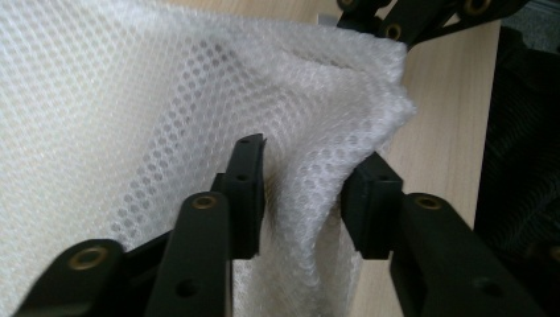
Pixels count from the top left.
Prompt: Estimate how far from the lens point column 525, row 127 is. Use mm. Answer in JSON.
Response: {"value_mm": 165}

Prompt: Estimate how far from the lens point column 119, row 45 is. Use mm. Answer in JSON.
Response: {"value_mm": 110}

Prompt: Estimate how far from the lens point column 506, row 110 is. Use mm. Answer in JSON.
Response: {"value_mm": 167}

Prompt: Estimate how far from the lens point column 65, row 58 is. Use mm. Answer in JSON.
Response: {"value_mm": 110}

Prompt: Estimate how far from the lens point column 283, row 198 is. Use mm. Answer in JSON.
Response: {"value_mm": 83}

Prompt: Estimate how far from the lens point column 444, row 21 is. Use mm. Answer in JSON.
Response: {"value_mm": 82}

